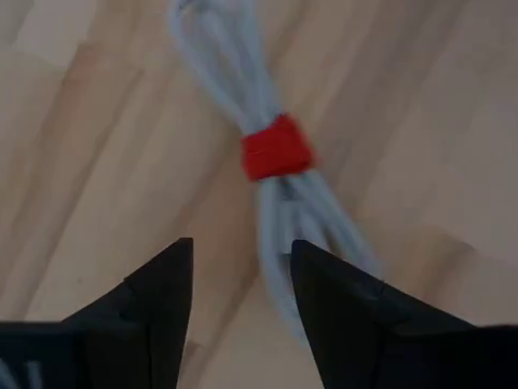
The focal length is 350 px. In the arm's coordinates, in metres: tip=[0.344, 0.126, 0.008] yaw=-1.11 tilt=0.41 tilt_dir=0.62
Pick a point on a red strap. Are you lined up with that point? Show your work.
Red strap: pixel (276, 152)
Going straight down, the gripper lands at: (247, 253)
Error right in the picture ~ 0.010 m
Error up in the picture ~ 0.033 m
Picture right, in the arm's axes = (cos(yaw), sin(yaw)) = (cos(-1.11), sin(-1.11)) = (0.445, -0.896)
Picture up, in the arm's axes = (-sin(yaw), cos(yaw)) = (0.896, 0.445)
Move = error right * picture right + error up * picture up = 0.010 * (0.445, -0.896) + 0.033 * (0.896, 0.445) = (0.034, 0.006) m
Goal = tip + move = (0.344, 0.126) + (0.034, 0.006) = (0.378, 0.132) m
Length of the move = sqrt(0.034**2 + 0.006**2) = 0.035 m
Lined up (within 0.02 m)? 0.035 >= 0.02, so no
